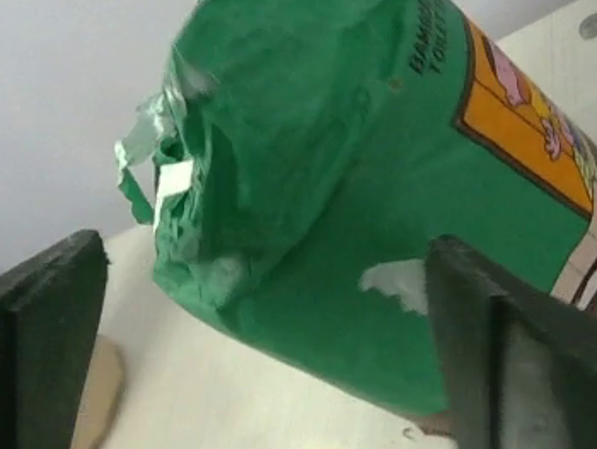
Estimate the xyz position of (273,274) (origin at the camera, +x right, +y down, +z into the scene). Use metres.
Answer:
(-0.006, 0.011, 0.151)

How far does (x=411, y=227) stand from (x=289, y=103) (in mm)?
43

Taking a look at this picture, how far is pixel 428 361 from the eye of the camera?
0.179 metres

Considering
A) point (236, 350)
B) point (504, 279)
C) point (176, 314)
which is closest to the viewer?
point (504, 279)

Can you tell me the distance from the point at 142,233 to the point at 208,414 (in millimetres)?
224

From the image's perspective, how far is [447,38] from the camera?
0.160 m

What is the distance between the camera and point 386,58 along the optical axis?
148 millimetres

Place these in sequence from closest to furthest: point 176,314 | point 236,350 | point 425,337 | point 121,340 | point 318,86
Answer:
point 318,86
point 425,337
point 236,350
point 176,314
point 121,340

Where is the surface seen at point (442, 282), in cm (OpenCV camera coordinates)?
(3.0, 1.2, 14.0)

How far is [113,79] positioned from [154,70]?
35mm

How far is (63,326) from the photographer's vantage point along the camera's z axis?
0.389 feet

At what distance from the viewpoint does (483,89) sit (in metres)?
0.165

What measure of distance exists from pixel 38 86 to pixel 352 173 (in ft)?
1.245

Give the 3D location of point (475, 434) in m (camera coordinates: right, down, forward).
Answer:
(0.031, 0.036, 0.120)

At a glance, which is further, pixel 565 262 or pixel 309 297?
pixel 565 262

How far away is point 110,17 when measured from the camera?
14.86 inches

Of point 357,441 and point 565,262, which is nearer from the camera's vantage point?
point 565,262

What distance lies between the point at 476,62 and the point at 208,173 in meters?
0.076

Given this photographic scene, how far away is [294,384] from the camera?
1.010ft

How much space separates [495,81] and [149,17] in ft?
0.835

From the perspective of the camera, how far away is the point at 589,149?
0.649ft

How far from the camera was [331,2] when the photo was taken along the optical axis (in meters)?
0.145
